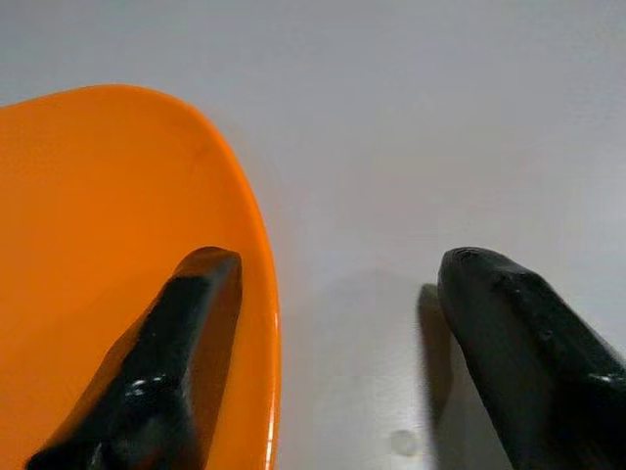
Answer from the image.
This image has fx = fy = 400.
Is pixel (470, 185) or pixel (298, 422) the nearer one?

pixel (298, 422)

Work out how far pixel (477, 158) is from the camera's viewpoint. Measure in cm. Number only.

12.5

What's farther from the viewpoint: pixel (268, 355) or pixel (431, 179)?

pixel (431, 179)

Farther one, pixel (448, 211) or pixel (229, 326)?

pixel (448, 211)

